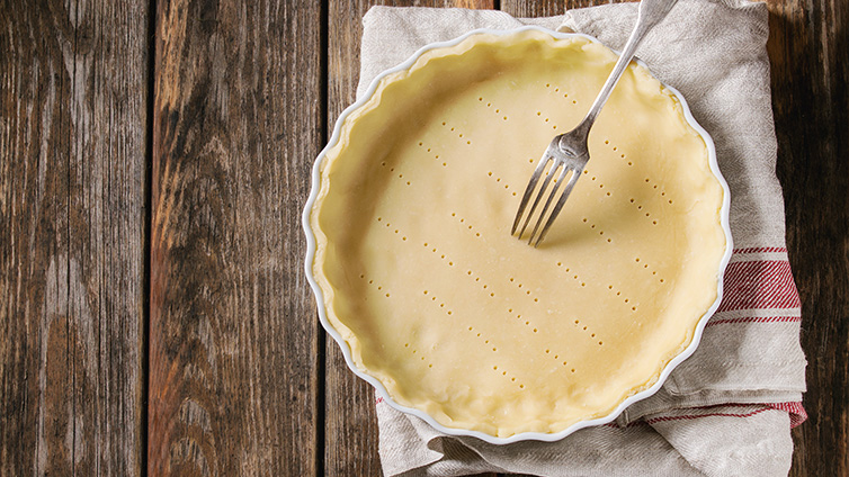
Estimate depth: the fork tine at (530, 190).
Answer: 52.3 cm
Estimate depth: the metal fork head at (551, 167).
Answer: 55.3 cm
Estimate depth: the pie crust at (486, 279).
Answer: 55.9 cm
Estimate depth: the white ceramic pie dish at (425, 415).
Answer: 53.0 cm
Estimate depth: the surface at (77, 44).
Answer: 64.0 cm
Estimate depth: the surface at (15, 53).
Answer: 64.1 cm
